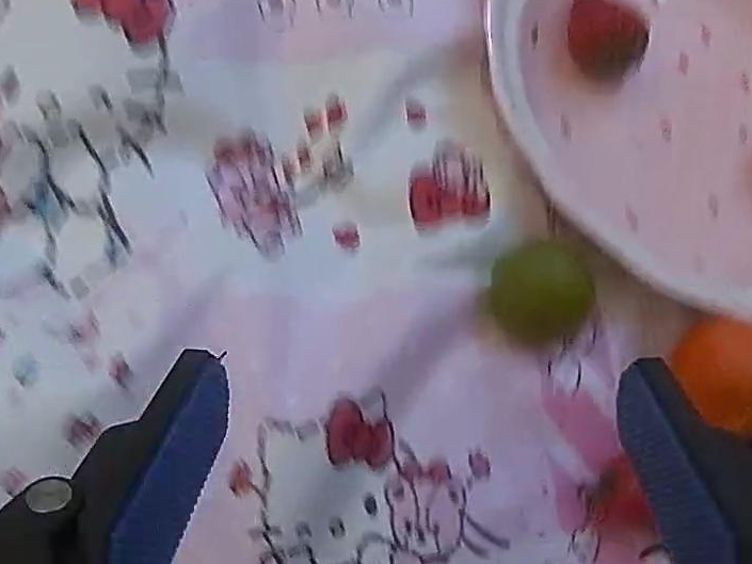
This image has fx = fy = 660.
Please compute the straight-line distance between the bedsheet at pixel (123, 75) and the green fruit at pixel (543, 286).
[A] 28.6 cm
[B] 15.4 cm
B
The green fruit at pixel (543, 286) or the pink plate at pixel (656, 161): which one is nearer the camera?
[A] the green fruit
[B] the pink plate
A
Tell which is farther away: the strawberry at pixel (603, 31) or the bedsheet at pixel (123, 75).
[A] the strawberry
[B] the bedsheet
A
